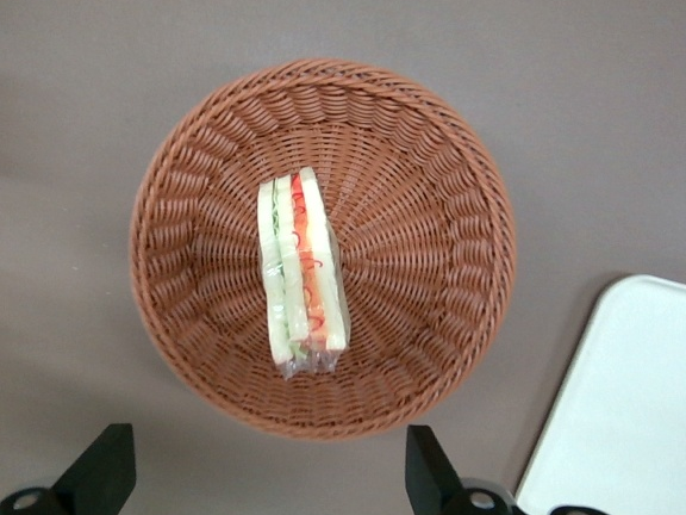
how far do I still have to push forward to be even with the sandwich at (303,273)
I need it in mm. 149 millimetres
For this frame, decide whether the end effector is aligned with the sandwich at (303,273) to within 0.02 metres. No
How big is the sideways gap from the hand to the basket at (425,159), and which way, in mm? 106 millimetres right
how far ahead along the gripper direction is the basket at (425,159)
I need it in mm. 222 millimetres
